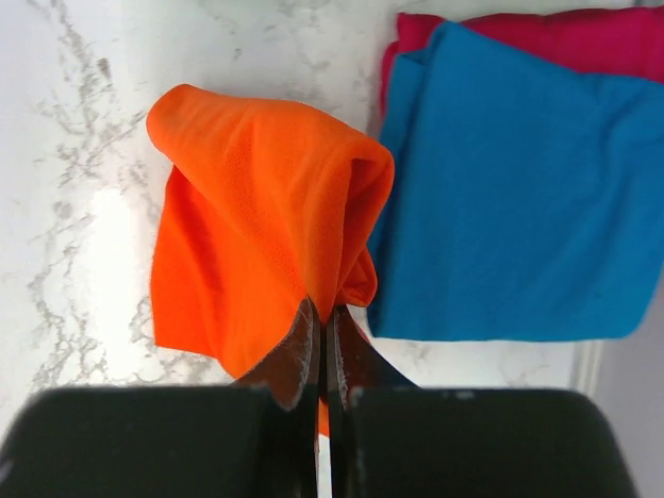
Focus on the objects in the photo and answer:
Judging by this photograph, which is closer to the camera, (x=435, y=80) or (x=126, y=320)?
(x=435, y=80)

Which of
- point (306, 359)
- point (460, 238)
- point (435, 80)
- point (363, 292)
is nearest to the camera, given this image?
point (306, 359)

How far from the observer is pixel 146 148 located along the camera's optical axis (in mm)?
305

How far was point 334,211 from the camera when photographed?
0.125 metres

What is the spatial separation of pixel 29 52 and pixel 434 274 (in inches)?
12.59

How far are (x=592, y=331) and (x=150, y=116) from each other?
35.9cm

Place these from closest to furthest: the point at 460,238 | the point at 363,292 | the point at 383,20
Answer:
the point at 363,292
the point at 460,238
the point at 383,20

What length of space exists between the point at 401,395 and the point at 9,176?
359mm

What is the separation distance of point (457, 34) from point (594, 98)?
119 millimetres

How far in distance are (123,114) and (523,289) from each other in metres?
0.320

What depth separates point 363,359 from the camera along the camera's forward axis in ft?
0.300

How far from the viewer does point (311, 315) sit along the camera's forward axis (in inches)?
4.91

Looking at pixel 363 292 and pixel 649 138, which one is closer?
pixel 363 292

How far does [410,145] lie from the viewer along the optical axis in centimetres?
27.6

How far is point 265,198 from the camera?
0.151 m

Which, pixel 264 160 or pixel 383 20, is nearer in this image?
pixel 264 160

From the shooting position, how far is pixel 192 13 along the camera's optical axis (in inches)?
11.60

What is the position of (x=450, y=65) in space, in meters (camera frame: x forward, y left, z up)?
(0.260, -0.074, 0.115)

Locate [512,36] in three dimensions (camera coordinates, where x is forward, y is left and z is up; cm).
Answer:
(30.2, -13.1, 15.4)

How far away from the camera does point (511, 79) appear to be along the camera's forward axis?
0.893 feet

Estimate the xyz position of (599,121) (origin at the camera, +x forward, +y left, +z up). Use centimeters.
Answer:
(29.9, -19.3, 9.2)

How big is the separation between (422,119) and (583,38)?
0.158 metres

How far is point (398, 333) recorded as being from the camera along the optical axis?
0.976 ft
